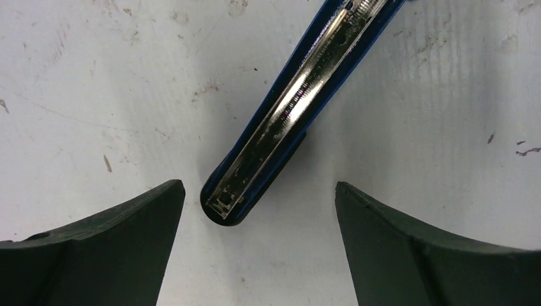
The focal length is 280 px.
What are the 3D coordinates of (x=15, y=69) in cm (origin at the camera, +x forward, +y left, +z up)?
(18.6, 17.3, 5.9)

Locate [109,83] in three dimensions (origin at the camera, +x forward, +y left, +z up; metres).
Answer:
(0.170, 0.099, 0.045)

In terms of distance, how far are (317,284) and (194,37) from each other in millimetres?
165

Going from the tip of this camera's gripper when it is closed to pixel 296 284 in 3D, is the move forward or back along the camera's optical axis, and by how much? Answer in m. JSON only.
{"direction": "forward", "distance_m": 0.033}

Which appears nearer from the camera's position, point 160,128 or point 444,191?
point 444,191

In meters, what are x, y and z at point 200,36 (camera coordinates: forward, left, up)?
(0.145, 0.036, 0.063)

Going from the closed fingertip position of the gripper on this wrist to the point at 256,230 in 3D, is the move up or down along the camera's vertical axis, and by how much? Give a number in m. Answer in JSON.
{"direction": "down", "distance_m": 0.030}

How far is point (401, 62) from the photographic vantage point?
12.4 centimetres

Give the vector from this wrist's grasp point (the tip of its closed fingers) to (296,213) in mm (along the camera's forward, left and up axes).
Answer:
(15, -22, -17)

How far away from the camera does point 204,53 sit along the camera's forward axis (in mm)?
147

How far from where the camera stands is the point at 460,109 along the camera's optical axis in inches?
4.88

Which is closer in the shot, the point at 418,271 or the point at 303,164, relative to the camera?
the point at 418,271

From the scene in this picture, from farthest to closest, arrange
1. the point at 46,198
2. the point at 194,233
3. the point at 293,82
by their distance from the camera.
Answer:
1. the point at 46,198
2. the point at 194,233
3. the point at 293,82

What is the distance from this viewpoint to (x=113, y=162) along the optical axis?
0.623ft

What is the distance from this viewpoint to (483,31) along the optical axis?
4.43 inches

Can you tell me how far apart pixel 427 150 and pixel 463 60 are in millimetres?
42

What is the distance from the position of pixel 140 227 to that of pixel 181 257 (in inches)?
4.52

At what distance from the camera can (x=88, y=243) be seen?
7.2 centimetres

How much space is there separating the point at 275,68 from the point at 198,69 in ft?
0.143

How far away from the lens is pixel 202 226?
187mm

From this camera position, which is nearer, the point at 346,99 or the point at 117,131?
the point at 346,99

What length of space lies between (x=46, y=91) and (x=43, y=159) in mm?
56

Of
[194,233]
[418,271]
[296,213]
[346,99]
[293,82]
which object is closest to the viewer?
[418,271]

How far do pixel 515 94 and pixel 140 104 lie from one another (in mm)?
192

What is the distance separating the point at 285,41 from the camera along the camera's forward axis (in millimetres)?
134

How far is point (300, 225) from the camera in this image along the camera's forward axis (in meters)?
0.167

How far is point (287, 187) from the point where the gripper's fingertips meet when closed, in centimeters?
1.9
